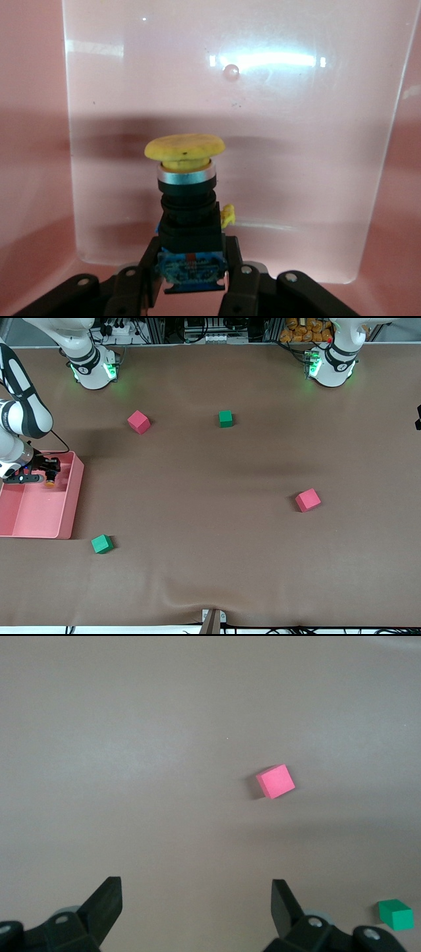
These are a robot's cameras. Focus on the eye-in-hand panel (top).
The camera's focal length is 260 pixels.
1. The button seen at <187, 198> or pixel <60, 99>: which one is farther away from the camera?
Pixel <60, 99>.
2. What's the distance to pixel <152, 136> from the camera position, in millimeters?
Approximately 175 mm.
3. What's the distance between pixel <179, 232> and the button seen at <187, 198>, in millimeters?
Approximately 17 mm.
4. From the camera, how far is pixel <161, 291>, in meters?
Approximately 0.177 m.
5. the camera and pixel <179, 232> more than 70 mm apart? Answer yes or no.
Yes.
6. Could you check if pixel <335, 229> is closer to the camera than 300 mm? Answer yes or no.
Yes.
